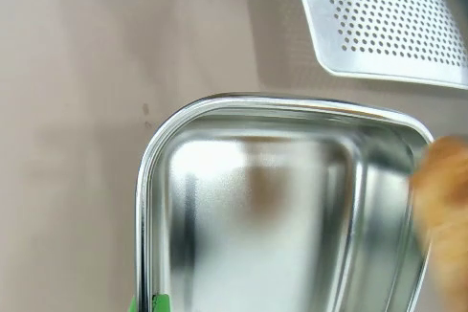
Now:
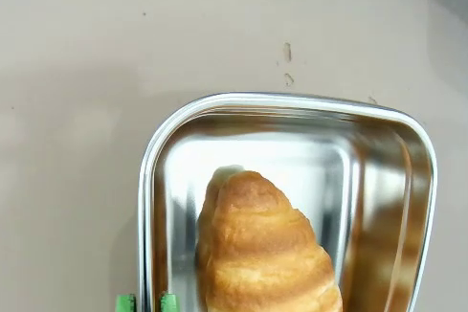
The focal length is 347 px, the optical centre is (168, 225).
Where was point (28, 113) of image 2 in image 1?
[18, 163]
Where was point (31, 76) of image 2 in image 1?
[17, 144]
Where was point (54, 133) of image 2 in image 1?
[31, 172]
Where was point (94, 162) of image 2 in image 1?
[52, 184]
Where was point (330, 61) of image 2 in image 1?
[173, 106]
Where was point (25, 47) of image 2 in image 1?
[12, 130]
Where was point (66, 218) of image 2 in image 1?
[41, 214]
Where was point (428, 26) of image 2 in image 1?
[256, 56]
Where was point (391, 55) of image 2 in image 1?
[221, 88]
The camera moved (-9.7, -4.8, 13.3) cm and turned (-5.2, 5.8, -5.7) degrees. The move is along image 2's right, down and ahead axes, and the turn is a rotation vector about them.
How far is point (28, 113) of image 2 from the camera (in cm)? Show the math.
Match in image 1: (18, 163)
Lens distortion: too large to triangulate
Depth ≈ 14.7 cm
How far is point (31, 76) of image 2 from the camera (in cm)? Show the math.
Match in image 1: (17, 144)
Lens distortion: too large to triangulate
Depth ≈ 14.2 cm
